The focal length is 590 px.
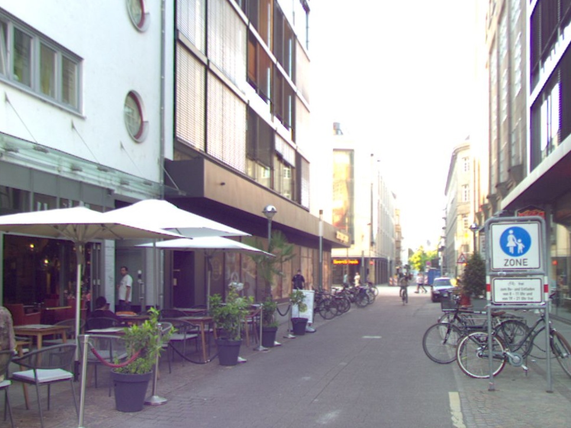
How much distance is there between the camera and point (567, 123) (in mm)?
16815

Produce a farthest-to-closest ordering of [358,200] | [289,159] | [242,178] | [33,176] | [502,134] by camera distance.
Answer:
[358,200] → [502,134] → [289,159] → [242,178] → [33,176]

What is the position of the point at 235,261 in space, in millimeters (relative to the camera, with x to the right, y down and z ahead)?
(-1941, 1801, 22446)

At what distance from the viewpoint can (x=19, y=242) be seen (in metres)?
17.2

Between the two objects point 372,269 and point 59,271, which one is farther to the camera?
point 372,269

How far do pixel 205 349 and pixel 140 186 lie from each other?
506 centimetres

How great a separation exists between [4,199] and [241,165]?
13129mm

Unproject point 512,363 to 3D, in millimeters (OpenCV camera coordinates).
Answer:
(3277, 2107, 8446)

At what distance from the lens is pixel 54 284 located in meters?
16.7

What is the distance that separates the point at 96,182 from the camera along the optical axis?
43.6 feet

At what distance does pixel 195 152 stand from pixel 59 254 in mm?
6195

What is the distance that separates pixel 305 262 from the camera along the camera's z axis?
35.5 metres

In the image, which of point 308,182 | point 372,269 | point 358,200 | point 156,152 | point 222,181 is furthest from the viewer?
point 372,269

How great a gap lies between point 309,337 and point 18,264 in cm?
849

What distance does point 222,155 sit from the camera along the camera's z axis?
21097 millimetres

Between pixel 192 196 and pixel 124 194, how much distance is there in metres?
2.34

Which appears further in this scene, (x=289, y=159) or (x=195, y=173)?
(x=289, y=159)

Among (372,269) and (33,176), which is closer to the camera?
(33,176)

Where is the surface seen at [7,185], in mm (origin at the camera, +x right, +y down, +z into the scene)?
(-4962, -483, 10481)

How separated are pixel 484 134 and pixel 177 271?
1270 inches

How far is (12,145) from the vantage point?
1059 centimetres

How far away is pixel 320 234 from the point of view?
90.6 feet

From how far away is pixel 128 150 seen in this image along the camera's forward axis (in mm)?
14804
